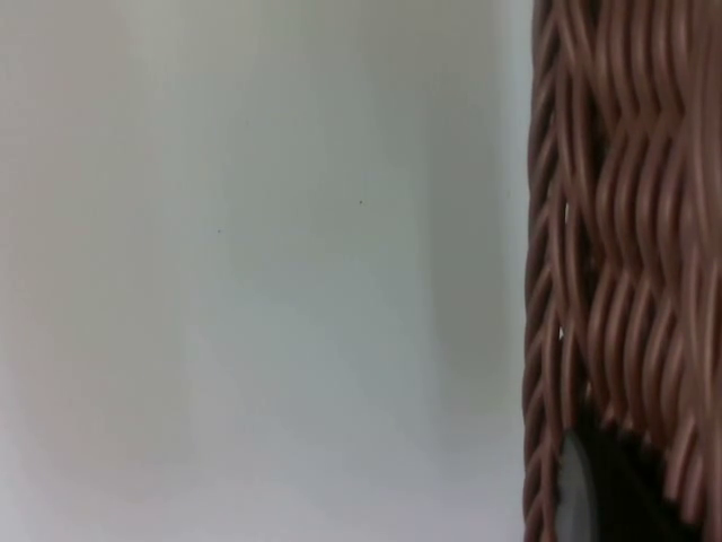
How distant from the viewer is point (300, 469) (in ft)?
0.913

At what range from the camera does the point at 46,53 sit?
225 mm

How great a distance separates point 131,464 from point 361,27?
187mm

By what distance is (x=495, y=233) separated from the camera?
0.317 metres

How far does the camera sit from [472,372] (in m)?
0.316

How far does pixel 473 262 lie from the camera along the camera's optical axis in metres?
0.312

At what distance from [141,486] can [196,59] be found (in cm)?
15.3

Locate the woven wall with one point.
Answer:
[622, 227]

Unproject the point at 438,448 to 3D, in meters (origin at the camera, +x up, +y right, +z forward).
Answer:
(-0.074, 0.033, 0.310)

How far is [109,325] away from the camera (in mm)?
240

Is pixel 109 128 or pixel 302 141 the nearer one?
pixel 109 128

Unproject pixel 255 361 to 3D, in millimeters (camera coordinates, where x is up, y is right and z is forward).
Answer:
(-30, -42, 266)

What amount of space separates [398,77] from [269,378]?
134 millimetres

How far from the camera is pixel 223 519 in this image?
0.868 ft

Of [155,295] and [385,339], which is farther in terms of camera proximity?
[385,339]

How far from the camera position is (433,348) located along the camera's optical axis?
305 mm

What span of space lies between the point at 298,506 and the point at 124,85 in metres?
0.171
